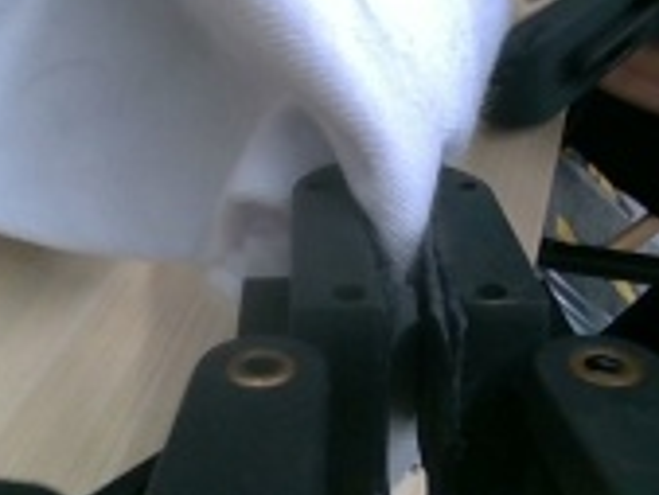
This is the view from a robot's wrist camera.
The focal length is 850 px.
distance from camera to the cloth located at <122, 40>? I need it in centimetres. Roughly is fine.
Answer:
Roughly 13 centimeters.
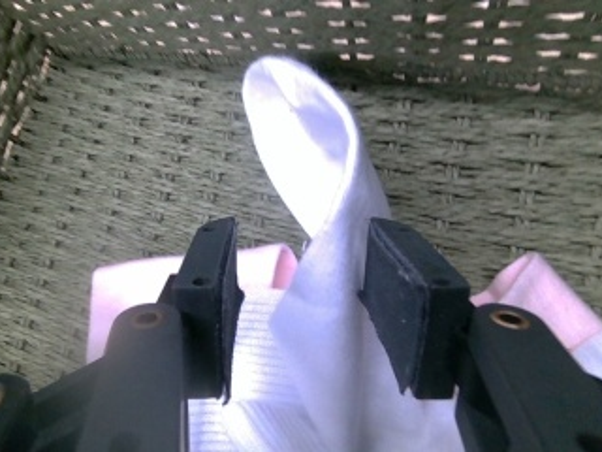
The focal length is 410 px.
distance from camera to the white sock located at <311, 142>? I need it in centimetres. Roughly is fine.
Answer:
Roughly 15 centimeters.
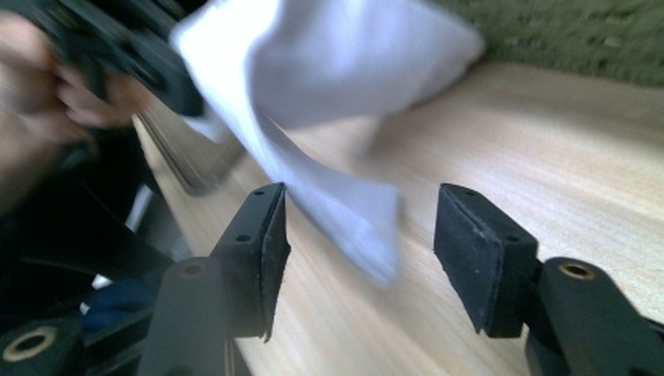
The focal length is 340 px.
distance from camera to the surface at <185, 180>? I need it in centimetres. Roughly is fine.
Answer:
Roughly 28 centimeters.
